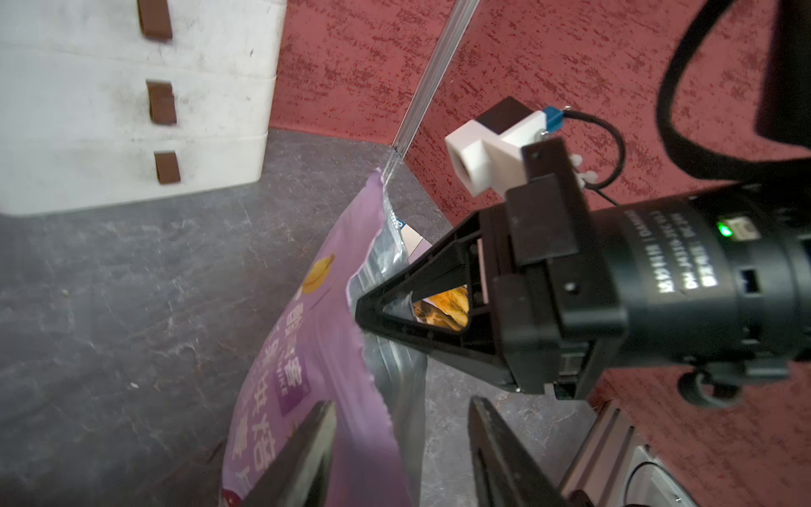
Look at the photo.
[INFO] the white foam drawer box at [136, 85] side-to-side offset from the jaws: 25.4 centimetres left.
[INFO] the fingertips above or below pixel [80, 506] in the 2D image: Above.
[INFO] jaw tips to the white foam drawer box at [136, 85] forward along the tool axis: 24.8 centimetres.
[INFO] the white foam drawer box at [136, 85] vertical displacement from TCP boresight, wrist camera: 9.8 centimetres up.
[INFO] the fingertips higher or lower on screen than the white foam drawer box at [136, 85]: Lower.
